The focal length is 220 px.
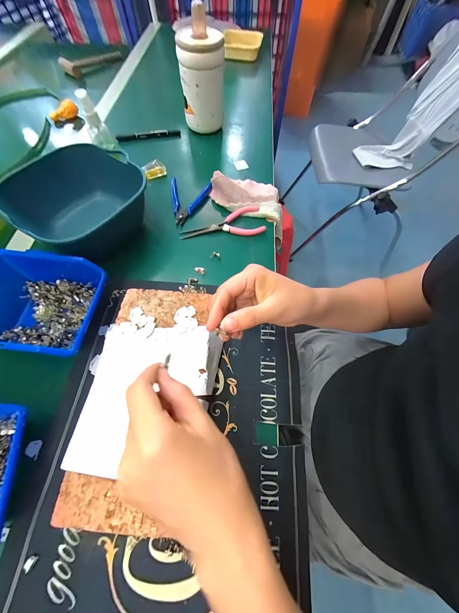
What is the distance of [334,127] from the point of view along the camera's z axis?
1.142 metres

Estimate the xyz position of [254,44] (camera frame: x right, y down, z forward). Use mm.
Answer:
(76, -803, 674)

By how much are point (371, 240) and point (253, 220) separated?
1.151 meters

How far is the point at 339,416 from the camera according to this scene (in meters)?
0.285

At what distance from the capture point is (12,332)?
11.35 inches

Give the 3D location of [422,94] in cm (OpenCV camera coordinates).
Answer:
(88.0, -96.1, 99.8)

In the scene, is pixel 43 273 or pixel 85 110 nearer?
pixel 43 273

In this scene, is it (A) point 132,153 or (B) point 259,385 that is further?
(A) point 132,153

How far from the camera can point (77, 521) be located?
0.590ft

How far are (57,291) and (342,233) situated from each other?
4.028 feet

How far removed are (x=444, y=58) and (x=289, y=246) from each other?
3.456ft

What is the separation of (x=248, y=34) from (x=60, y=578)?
1.210 metres

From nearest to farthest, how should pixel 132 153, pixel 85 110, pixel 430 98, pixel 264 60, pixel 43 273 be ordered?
1. pixel 43 273
2. pixel 85 110
3. pixel 132 153
4. pixel 264 60
5. pixel 430 98

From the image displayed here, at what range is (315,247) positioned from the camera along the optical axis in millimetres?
1188

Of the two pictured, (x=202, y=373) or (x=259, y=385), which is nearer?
(x=202, y=373)

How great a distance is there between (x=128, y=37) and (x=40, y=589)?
1616 mm

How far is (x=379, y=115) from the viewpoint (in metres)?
1.107

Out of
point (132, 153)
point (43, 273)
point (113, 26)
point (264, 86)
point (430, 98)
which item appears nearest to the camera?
point (43, 273)

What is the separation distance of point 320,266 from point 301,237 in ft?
0.985

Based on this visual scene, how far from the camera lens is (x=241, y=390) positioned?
26.8cm

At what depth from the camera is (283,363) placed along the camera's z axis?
285mm

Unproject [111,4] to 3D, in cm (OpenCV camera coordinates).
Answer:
(-56.9, -145.6, 105.8)

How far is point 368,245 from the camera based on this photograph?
1.255m
